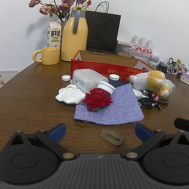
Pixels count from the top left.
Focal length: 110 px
Please tell me the depth of the open red cardboard box seen at x=110, y=68 as seen from the camera. [cm] A rough figure will do. Write numbers in words.
thirty-three centimetres

Identify the one closer to the camera: the black paper bag seen at x=102, y=30 or the purple woven cloth seen at x=116, y=107.
the purple woven cloth

Now determine: the milk carton seen at x=54, y=35 or the yellow plush toy seen at x=155, y=83, which is farther from the camera?
the milk carton

What distance separates the yellow mug seen at x=49, y=56 from the camera? [cm] A rough figure will do. Write numbers in words.
forty-five centimetres

Please identify which of the spot at x=45, y=99 and the yellow thermos seen at x=75, y=36 is nearest the camera.
the spot at x=45, y=99

Estimate the distance between the camera and the spot at x=68, y=110. [cm] A rough figure will do. Write numbers in words.
twenty-two centimetres

Find the distance between the spot at x=75, y=106 and the camera. [cm] A rough figure will do. Write numbers in words.
twenty-four centimetres

What's the depth to the spot at x=26, y=19? [cm] A rough figure will do. Write numbers in words.
fifty-eight centimetres

